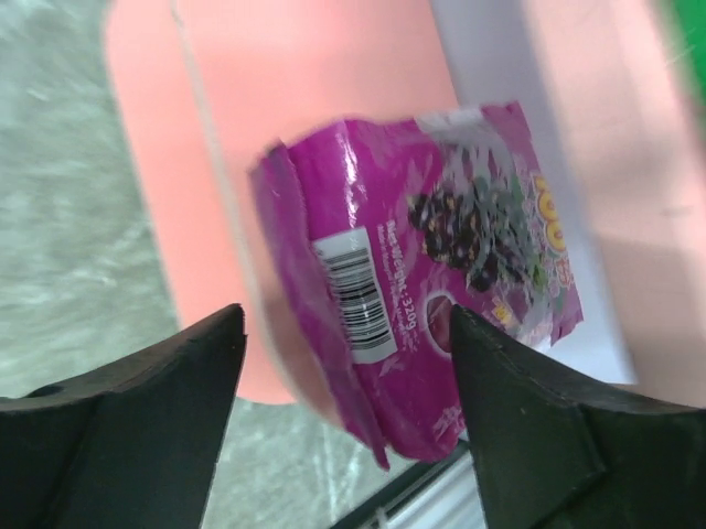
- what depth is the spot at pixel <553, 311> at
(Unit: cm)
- 21.9 centimetres
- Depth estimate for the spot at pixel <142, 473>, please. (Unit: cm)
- 8.2 centimetres
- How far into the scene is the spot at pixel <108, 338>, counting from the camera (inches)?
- 13.1 inches
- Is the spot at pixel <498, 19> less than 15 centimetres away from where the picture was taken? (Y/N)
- N
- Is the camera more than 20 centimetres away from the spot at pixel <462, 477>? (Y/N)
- Y
